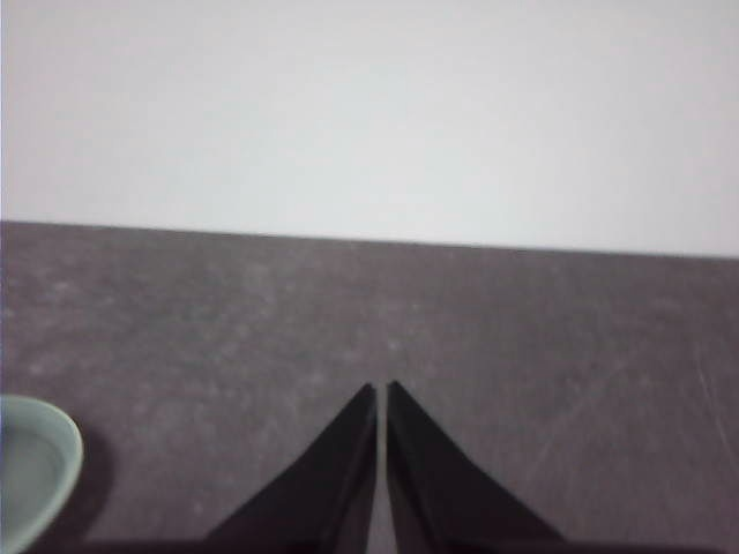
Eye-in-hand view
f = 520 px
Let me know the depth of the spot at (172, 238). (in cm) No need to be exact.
76 cm
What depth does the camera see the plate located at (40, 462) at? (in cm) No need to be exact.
37 cm
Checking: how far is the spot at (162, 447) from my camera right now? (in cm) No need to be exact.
39 cm
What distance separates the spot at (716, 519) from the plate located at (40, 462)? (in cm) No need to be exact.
46 cm
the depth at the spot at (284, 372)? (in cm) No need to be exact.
47 cm
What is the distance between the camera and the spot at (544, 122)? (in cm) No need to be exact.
66 cm
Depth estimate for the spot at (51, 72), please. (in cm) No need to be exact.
70 cm
